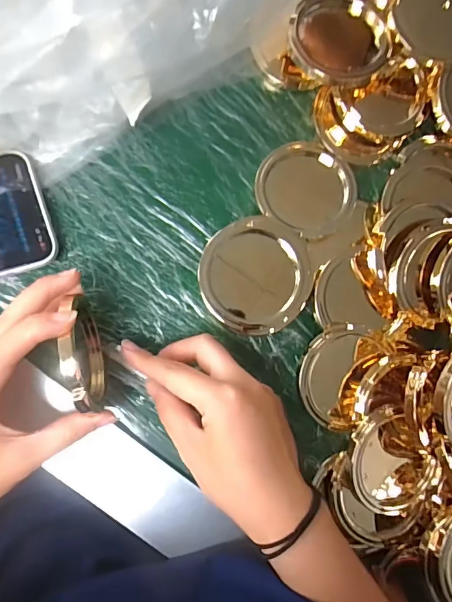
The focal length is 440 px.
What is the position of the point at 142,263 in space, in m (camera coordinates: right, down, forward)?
(-0.059, -0.027, 0.309)

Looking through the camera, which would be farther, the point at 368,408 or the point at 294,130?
the point at 294,130

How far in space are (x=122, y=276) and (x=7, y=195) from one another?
0.295ft

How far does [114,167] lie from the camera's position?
12.18 inches

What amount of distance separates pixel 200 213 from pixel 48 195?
10.6 centimetres

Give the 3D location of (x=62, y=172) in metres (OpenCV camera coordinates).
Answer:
(-0.114, -0.089, 0.304)

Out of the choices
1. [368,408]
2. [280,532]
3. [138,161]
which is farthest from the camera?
[138,161]

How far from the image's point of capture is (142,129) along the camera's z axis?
0.314 meters

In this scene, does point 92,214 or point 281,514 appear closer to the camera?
point 281,514

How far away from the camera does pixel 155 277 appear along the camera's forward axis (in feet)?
1.017

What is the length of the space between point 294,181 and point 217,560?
264 millimetres

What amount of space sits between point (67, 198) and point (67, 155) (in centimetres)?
2.9

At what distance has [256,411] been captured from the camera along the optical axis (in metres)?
0.250

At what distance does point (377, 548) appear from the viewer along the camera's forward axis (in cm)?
31.4

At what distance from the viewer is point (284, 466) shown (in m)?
0.256

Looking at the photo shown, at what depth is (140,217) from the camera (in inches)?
12.24

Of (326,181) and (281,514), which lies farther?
(326,181)

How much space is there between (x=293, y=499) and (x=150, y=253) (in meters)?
0.184

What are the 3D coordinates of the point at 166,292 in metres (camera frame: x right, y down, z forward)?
(-0.042, -0.006, 0.311)

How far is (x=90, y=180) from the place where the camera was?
307 millimetres

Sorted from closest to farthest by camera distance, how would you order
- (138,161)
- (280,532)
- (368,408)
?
(280,532)
(368,408)
(138,161)

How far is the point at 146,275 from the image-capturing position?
0.309 metres

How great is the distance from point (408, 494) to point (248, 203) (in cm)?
23.8
